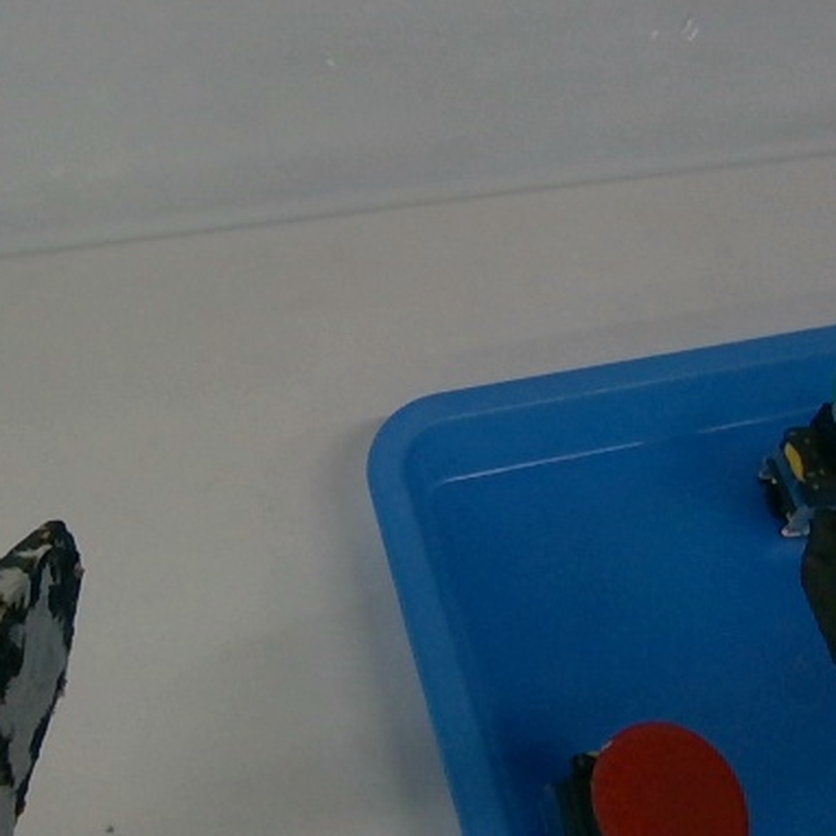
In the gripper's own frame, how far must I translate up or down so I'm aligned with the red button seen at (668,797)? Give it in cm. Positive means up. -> -13.4
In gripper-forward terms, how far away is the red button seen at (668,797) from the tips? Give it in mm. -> 54
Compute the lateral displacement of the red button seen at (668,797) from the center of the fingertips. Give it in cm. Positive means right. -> 6.3
